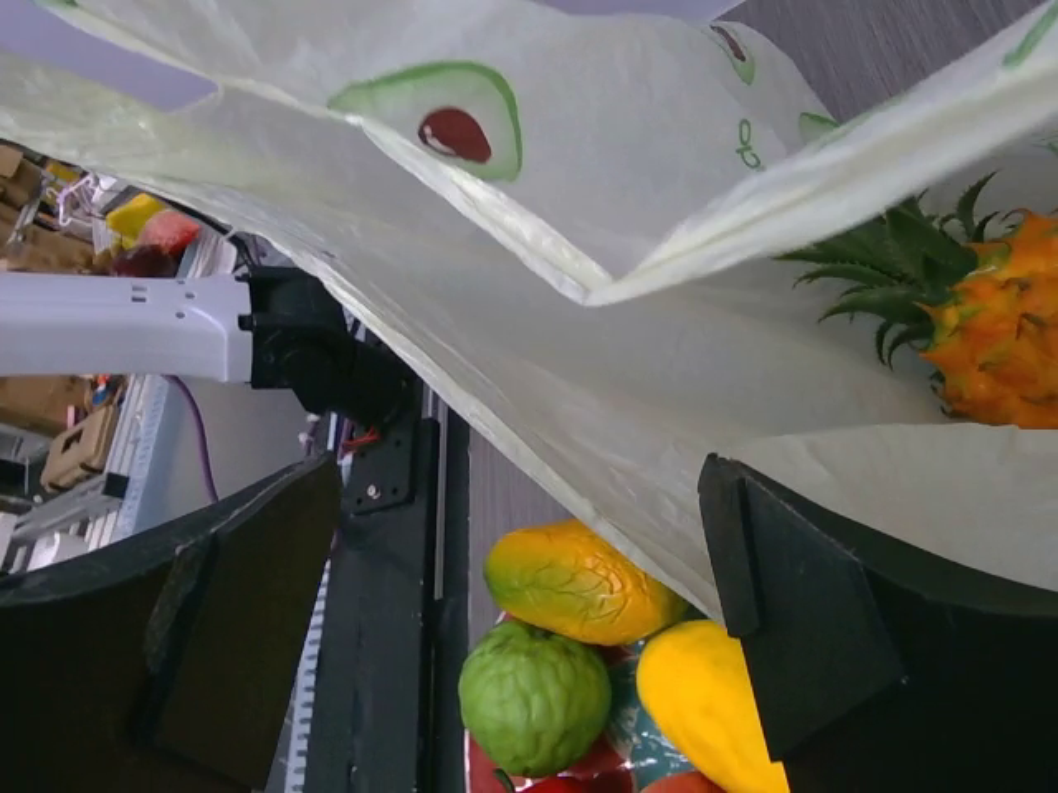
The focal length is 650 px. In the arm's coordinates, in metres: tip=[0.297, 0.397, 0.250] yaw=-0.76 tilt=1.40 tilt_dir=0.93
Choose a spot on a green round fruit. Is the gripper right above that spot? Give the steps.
Green round fruit: pixel (534, 686)
Spot straight below the gripper: (571, 503)
Offset right in the image ≈ -0.097 m
Offset up in the image ≈ -0.033 m
Image right, in the arm's axes = (cos(yaw), sin(yaw)) = (cos(-0.76), sin(-0.76)) = (0.725, -0.689)
Image up, in the arm's axes = (-sin(yaw), cos(yaw)) = (0.689, 0.725)
Move = offset right × image right + offset up × image up = -0.097 × (0.725, -0.689) + (-0.033) × (0.689, 0.725) = (-0.093, 0.043) m
New position = tip + move = (0.297, 0.397) + (-0.093, 0.043) = (0.204, 0.440) m
Distance to move = √((-0.093)² + 0.043²) = 0.102 m
Lined up (within 0.02 m)? 0.102 ≥ 0.02, so no
